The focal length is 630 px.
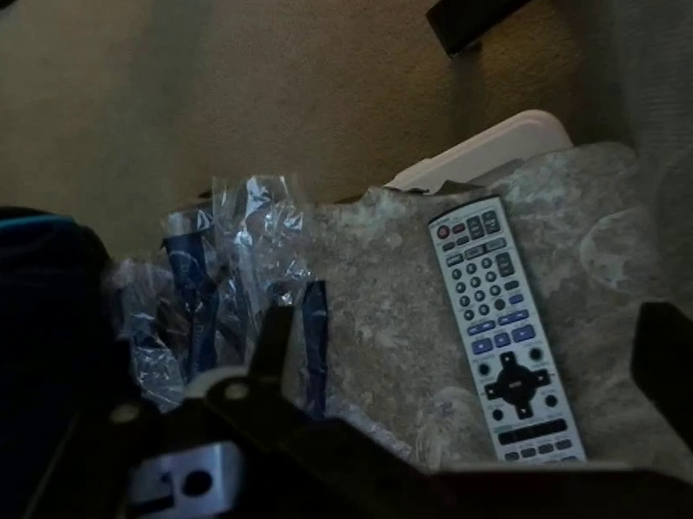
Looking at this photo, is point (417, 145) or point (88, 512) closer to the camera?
point (88, 512)

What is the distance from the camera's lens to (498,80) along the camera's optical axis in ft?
3.349

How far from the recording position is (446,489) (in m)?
0.080

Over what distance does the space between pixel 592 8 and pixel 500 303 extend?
0.756 meters

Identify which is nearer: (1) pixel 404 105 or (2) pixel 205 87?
(1) pixel 404 105

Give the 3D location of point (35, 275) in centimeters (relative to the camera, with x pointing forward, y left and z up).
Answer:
(46.2, 22.7, -1.2)

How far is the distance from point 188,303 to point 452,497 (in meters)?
0.427

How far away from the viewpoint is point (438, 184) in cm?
91.0

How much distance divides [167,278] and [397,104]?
72.6 cm

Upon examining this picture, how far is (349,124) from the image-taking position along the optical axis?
1.164m

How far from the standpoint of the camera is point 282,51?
123.6 cm

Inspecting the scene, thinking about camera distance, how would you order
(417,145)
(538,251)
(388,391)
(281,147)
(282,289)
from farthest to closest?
(281,147), (417,145), (282,289), (388,391), (538,251)

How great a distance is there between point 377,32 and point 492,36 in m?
0.219

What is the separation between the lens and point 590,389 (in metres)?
0.368

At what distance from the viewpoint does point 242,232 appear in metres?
0.475

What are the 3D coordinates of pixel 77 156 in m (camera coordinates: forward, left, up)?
(1.500, 0.640, 0.246)

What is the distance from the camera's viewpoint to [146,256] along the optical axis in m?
0.503

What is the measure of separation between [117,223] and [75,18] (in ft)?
1.712

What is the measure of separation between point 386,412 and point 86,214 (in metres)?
1.255

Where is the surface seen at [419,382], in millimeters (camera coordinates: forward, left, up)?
(412, -47, -80)

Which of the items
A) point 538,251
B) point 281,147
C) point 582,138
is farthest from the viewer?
point 281,147

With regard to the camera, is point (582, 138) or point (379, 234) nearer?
point (379, 234)

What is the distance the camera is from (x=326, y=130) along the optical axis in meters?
1.187
